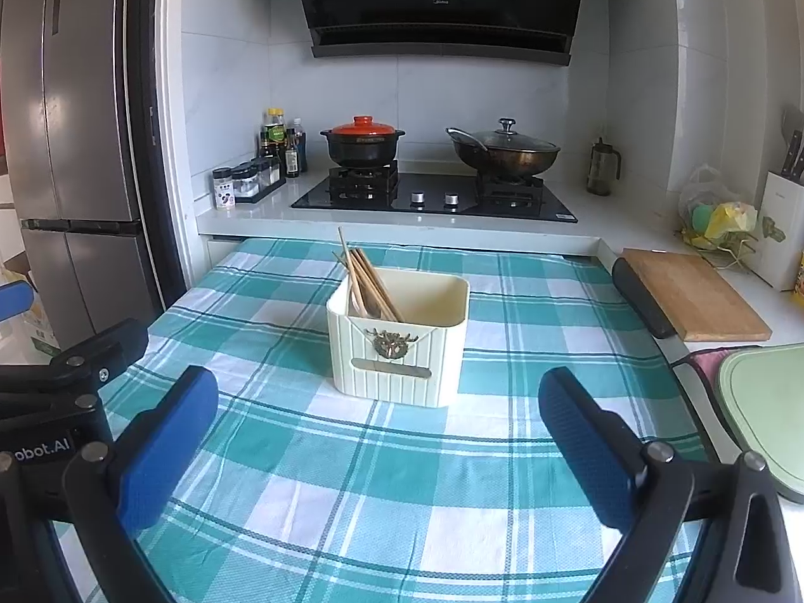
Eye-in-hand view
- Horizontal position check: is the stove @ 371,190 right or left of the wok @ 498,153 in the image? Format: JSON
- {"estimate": "left"}
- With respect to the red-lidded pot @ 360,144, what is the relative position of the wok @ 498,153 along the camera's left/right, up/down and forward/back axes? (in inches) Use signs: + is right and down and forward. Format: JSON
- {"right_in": 14.2, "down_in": 1.9, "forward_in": -4.9}
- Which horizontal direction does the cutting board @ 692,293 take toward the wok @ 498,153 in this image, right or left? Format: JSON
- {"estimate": "left"}
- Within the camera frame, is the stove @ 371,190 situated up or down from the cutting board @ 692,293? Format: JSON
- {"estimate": "up"}
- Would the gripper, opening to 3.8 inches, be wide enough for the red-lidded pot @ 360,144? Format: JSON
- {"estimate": false}
